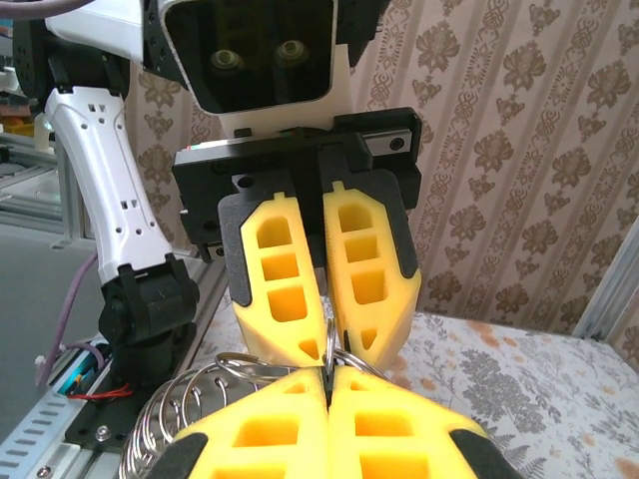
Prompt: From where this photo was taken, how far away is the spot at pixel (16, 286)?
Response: As far as I can tell, the spot at pixel (16, 286) is 55.9 cm from the camera.

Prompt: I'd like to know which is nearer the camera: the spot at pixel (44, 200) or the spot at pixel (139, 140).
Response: Of the spot at pixel (44, 200) and the spot at pixel (139, 140), the one in front from the camera's view is the spot at pixel (139, 140).

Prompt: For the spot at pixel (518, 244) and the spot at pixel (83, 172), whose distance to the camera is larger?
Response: Of the two, the spot at pixel (518, 244) and the spot at pixel (83, 172), the farther is the spot at pixel (518, 244).

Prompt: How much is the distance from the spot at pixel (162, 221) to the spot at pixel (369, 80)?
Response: The direct distance between the spot at pixel (162, 221) and the spot at pixel (369, 80) works out to 44.3 cm.

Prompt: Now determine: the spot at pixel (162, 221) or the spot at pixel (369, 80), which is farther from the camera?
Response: Between the spot at pixel (162, 221) and the spot at pixel (369, 80), the more distant from the lens is the spot at pixel (162, 221).

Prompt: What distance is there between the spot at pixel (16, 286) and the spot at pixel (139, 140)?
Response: Taking depth into account, the spot at pixel (16, 286) and the spot at pixel (139, 140) are 29.0 cm apart.

